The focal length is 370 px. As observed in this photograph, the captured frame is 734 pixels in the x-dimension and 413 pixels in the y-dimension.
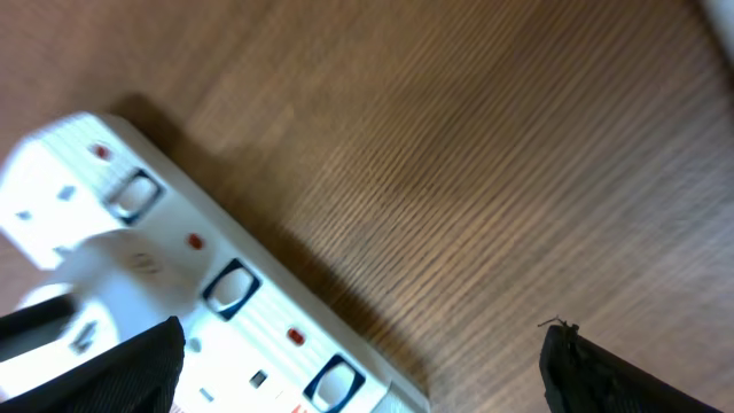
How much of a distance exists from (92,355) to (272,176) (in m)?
0.09

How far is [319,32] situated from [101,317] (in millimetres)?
125

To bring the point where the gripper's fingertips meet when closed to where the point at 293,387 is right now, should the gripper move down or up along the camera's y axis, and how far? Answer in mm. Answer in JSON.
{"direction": "down", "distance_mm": 34}

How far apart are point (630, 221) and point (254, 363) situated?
0.15m

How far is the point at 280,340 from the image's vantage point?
0.14m

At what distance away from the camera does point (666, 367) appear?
0.14 m

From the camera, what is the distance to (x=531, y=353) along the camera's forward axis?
5.68 inches

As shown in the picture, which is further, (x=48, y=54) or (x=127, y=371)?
(x=48, y=54)

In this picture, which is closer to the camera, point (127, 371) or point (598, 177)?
point (127, 371)

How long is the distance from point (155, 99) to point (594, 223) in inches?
7.36

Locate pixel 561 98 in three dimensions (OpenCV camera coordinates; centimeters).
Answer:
(7.1, -3.9, 13.3)

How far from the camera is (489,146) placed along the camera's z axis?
0.14m

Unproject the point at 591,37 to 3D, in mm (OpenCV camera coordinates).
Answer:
(80, -59, 129)

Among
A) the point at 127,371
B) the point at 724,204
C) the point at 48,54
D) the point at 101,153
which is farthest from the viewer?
the point at 48,54

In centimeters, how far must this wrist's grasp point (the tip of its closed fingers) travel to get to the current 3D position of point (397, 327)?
6.2

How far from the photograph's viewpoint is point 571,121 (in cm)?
13.3

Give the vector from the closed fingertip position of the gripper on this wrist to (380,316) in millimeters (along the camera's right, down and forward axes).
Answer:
(7, 11, 60)

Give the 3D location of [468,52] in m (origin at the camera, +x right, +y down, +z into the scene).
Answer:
(0.039, -0.057, 0.137)

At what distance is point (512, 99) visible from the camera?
0.14 m

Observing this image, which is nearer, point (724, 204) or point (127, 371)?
point (127, 371)

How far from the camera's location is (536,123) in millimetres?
135

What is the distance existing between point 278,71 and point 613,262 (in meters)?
0.15

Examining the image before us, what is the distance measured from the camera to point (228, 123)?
0.519ft

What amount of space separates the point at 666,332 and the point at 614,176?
0.199 ft

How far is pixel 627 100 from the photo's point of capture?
129mm

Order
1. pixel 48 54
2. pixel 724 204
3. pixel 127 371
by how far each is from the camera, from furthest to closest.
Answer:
pixel 48 54 > pixel 724 204 > pixel 127 371

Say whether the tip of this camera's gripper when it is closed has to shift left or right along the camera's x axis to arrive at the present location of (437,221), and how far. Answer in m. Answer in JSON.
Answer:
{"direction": "right", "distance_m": 0.029}
